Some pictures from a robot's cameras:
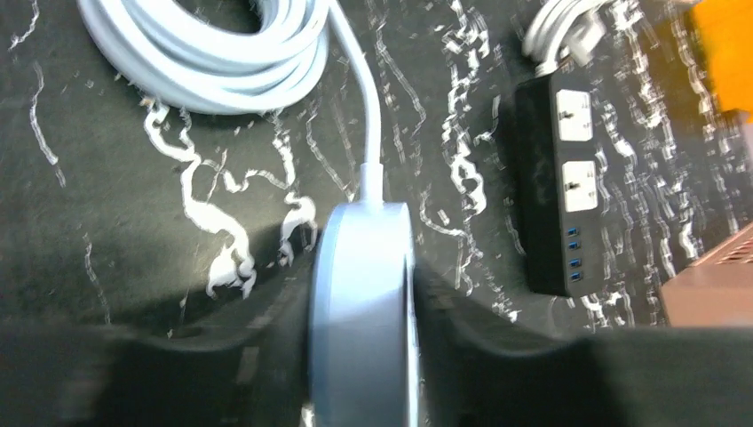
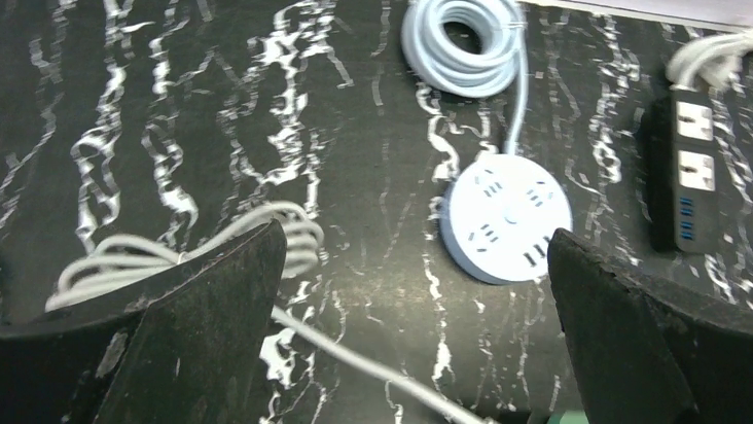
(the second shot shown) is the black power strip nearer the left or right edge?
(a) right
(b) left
a
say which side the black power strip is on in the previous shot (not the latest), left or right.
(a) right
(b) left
a
